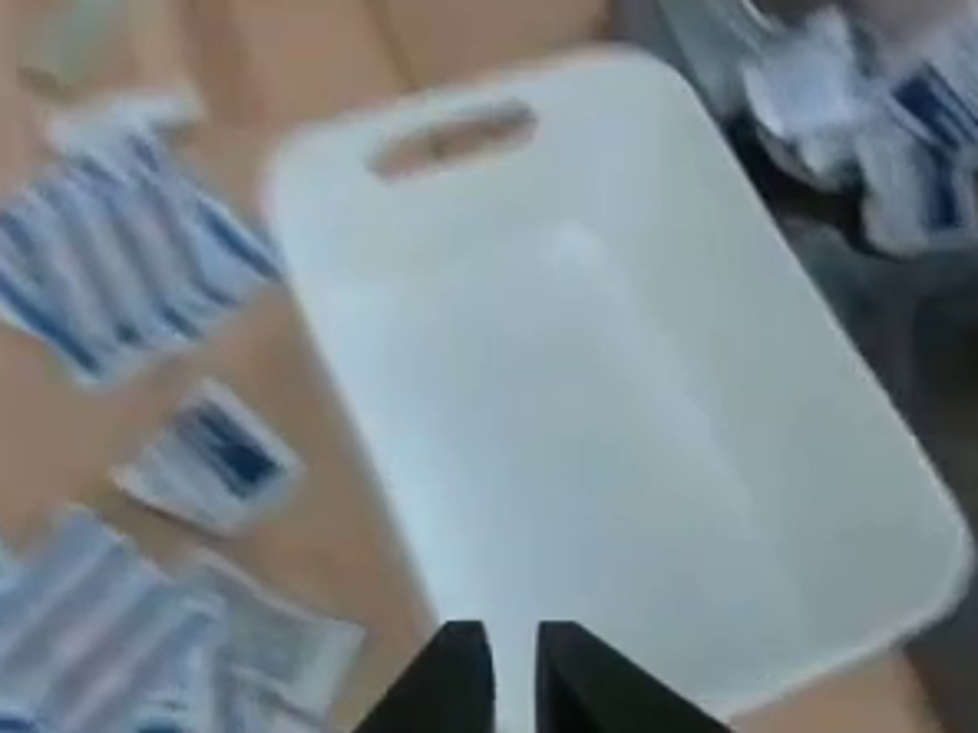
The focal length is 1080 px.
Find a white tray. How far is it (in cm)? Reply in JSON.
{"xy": [655, 473], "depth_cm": 36.6}
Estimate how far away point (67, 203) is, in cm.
38.4
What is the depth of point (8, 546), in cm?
33.5
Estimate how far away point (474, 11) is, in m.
0.440
